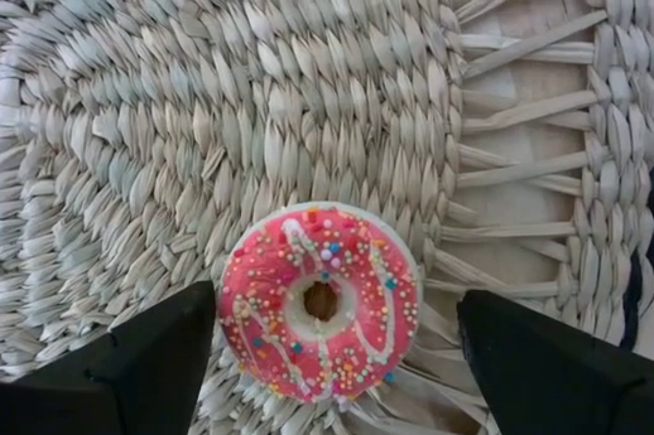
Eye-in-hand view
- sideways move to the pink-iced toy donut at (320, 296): left by 6 mm
